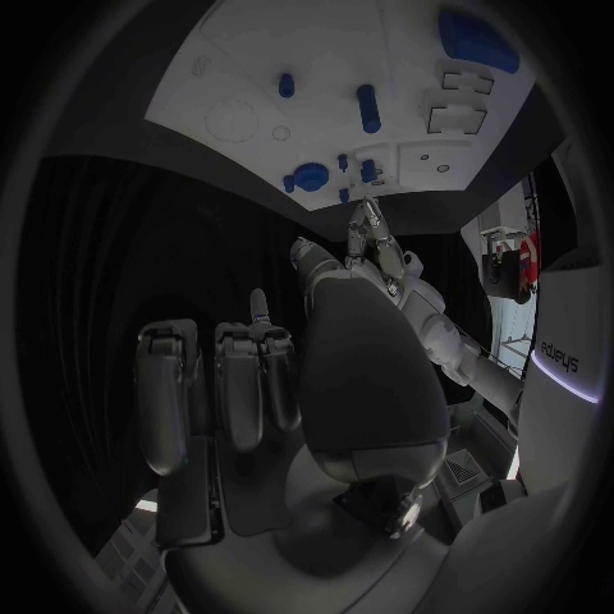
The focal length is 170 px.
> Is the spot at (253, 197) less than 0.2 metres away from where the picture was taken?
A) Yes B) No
B
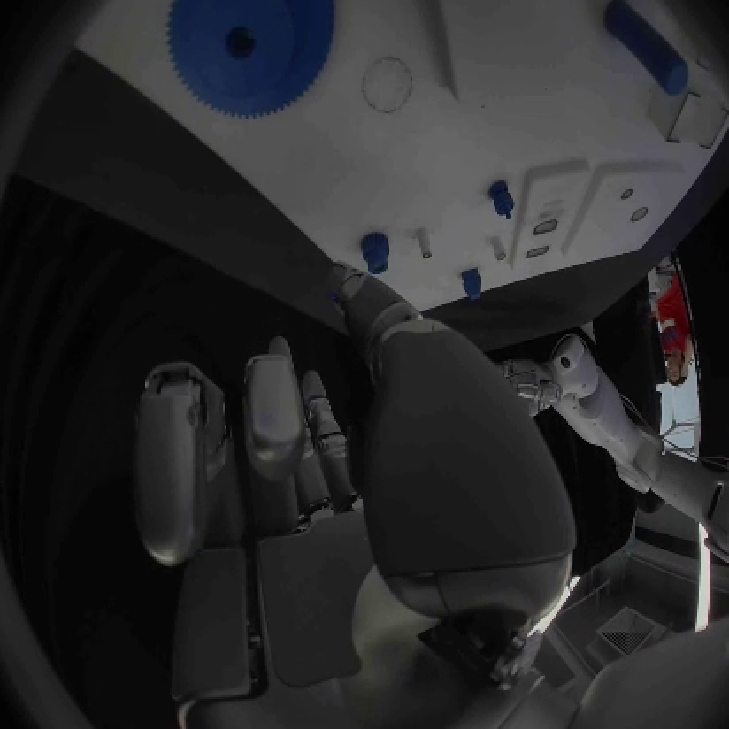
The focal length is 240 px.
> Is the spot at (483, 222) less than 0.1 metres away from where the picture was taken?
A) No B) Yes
A
